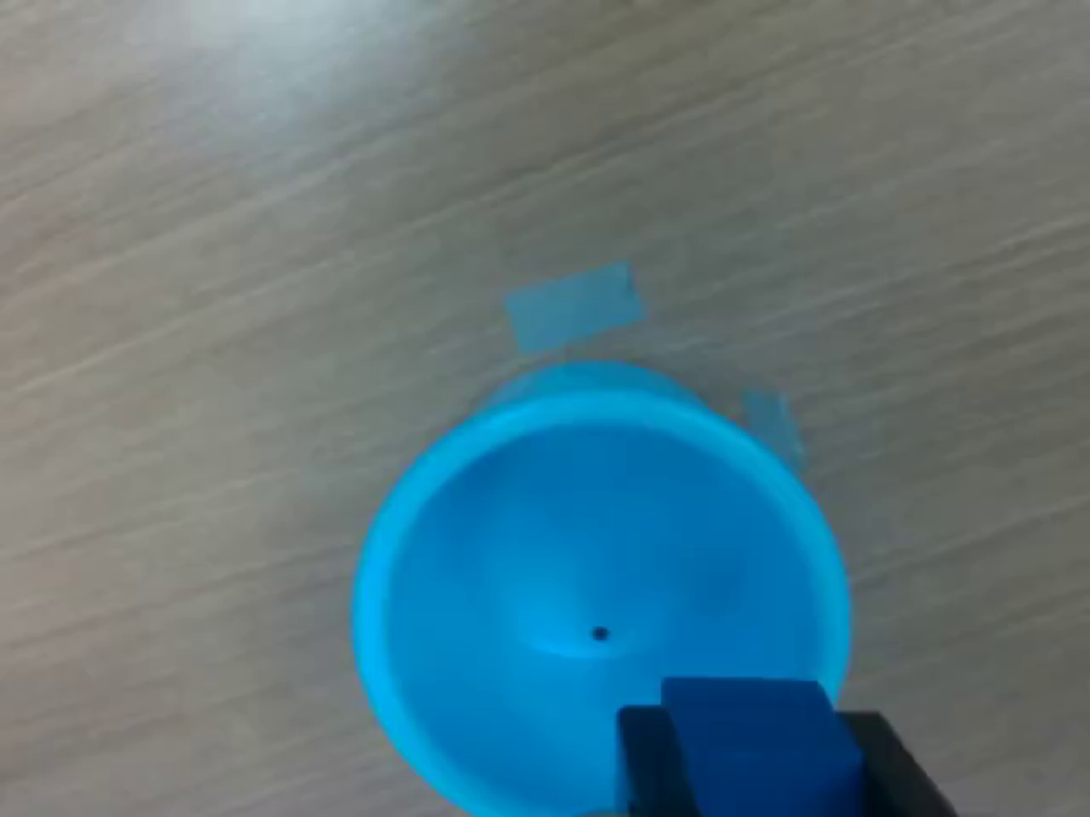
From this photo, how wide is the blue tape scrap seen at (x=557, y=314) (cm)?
about 1.7 centimetres
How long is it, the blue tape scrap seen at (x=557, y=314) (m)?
about 0.033 metres
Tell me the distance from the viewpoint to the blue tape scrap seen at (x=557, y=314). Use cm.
about 26.9 centimetres
